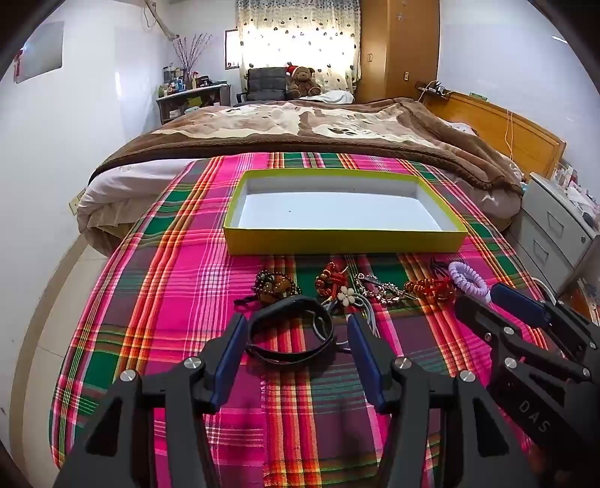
<question>the spot at pixel 402,129 further than 200 centimetres from cam
Yes or no?</question>
<answer>No.</answer>
<question>What depth does the camera see the spot at pixel 189,304 at (cm)?</question>
<answer>18.7 centimetres from the camera.</answer>
<question>More than 40 centimetres between the camera and the spot at pixel 423,282? Yes or no?</question>
<answer>No.</answer>
<question>i need the depth for the spot at pixel 348,174
Measure in cm.</question>
<answer>32.7 centimetres.</answer>
